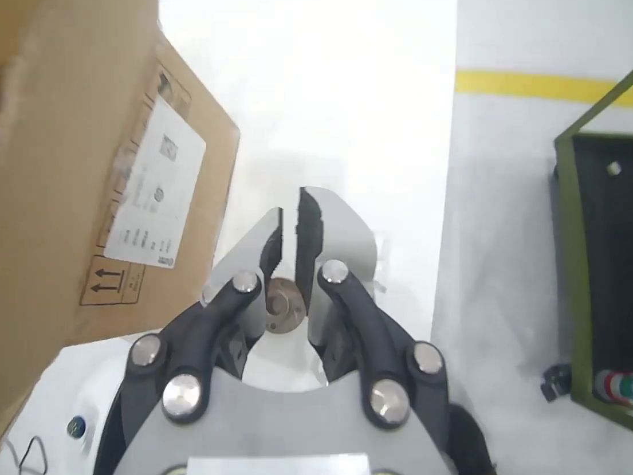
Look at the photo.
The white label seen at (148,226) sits 22.2 centimetres from the camera.
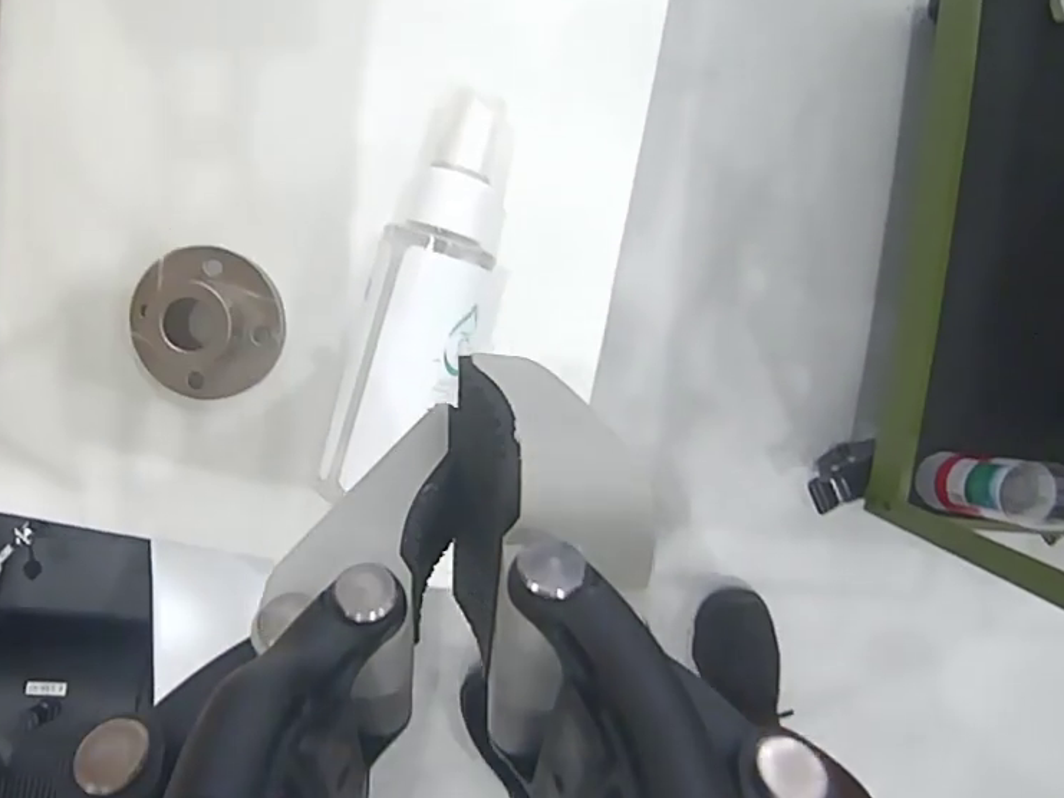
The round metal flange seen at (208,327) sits 24.0 centimetres from the camera.
